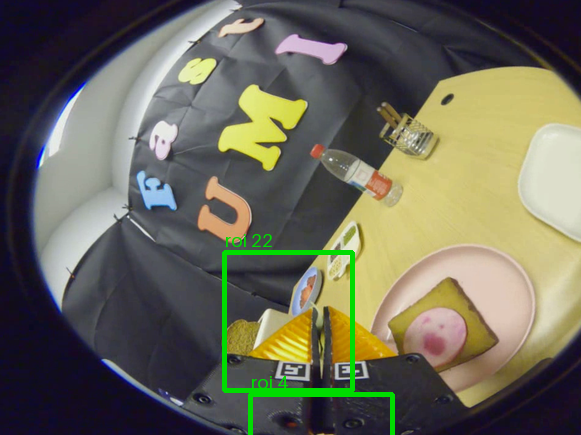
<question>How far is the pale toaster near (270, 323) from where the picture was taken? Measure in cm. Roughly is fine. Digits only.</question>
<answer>27</answer>
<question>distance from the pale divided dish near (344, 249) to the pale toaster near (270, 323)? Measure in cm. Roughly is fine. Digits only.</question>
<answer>36</answer>
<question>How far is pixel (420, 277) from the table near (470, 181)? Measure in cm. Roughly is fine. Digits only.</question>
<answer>20</answer>
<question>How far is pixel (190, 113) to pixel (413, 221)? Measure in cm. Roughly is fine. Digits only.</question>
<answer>108</answer>
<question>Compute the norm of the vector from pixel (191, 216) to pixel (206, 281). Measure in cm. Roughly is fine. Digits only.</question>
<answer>41</answer>
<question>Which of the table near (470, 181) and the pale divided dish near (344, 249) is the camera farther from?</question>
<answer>pale divided dish</answer>
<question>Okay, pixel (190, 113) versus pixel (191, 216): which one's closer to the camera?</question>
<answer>pixel (190, 113)</answer>
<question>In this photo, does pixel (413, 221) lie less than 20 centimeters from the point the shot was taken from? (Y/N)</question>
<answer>N</answer>
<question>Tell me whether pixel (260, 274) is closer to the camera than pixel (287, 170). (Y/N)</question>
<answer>N</answer>
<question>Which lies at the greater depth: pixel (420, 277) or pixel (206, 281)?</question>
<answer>pixel (206, 281)</answer>
